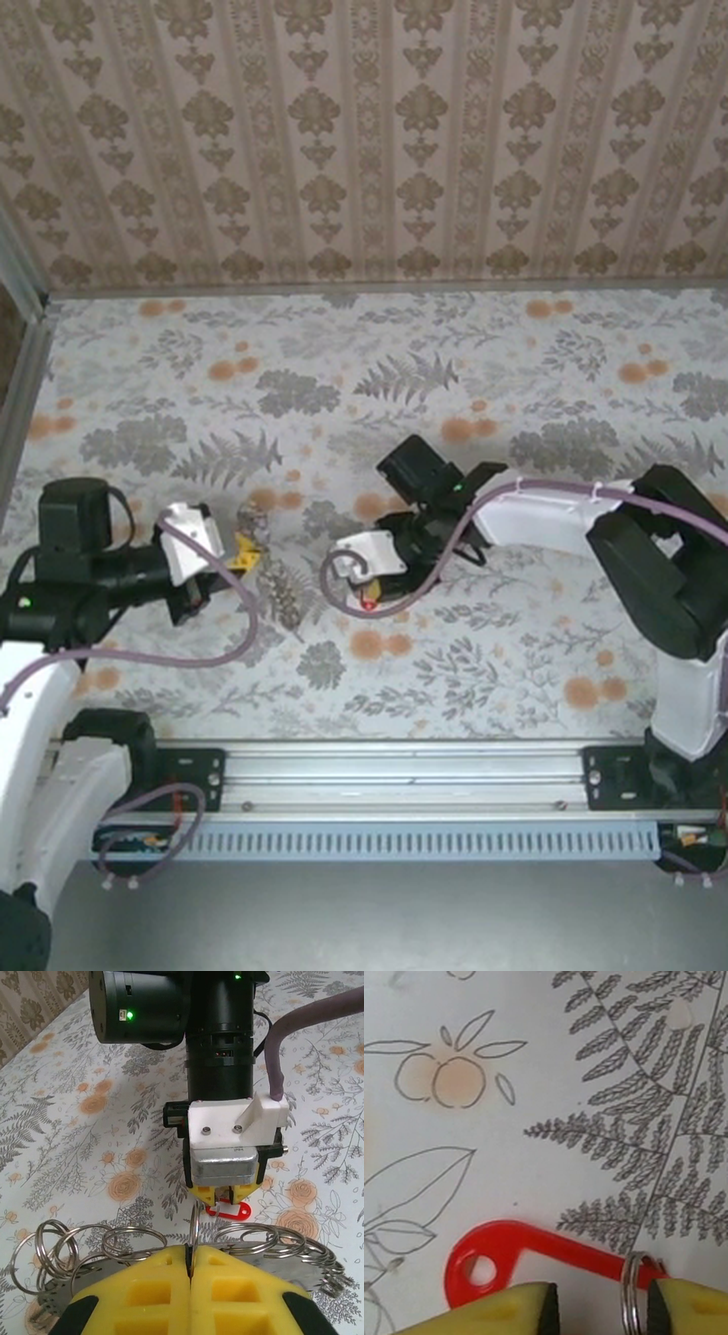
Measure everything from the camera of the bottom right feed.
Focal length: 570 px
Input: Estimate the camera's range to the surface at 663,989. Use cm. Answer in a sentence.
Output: From where the picture was taken, the surface at 663,989 is about 11.8 cm away.
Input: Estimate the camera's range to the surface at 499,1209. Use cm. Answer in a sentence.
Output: From where the picture was taken, the surface at 499,1209 is about 11.4 cm away.
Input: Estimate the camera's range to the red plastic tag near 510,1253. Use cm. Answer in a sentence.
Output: From where the picture was taken, the red plastic tag near 510,1253 is about 11.2 cm away.
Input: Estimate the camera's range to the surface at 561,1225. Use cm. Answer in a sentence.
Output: From where the picture was taken, the surface at 561,1225 is about 11.4 cm away.
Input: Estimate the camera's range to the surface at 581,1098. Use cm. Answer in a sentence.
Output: From where the picture was taken, the surface at 581,1098 is about 11.6 cm away.
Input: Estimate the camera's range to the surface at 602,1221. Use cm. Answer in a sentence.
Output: From where the picture was taken, the surface at 602,1221 is about 11.5 cm away.
